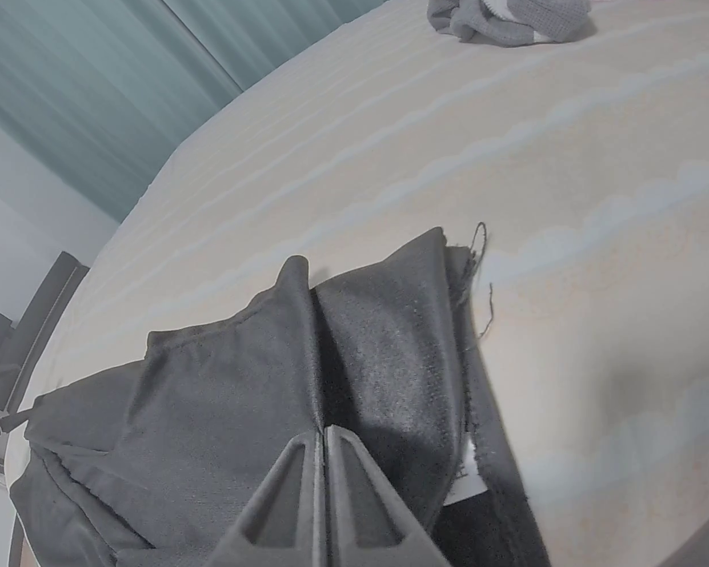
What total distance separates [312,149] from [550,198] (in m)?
0.215

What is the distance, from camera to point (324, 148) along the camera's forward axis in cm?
25.3

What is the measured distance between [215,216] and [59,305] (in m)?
2.269

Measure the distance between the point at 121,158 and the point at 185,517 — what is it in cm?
221.8

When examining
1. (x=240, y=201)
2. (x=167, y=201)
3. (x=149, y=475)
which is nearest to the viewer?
(x=149, y=475)

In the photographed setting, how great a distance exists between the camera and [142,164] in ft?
5.120

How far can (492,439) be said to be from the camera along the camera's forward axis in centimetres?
8.1

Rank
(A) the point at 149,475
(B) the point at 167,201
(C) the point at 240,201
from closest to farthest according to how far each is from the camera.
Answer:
(A) the point at 149,475 → (C) the point at 240,201 → (B) the point at 167,201

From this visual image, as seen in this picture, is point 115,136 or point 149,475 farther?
point 115,136

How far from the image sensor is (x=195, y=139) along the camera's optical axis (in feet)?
3.123

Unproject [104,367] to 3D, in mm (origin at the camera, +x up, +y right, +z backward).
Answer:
(-97, -277, -255)

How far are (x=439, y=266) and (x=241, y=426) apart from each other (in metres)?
0.113

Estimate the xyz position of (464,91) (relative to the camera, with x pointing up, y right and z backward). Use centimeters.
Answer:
(14.3, 8.7, -19.6)

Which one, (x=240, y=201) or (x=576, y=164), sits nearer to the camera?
(x=576, y=164)

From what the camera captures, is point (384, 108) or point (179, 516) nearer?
point (179, 516)

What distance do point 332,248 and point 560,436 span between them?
0.136 metres

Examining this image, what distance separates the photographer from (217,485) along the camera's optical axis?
11.4 centimetres

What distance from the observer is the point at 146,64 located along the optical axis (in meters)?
1.068

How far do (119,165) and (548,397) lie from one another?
234.6 cm

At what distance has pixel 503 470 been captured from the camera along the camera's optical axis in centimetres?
7.5

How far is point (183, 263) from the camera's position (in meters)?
0.277

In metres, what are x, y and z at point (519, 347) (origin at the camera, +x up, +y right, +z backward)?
(-0.021, 0.056, -0.094)

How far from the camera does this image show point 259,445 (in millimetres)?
116
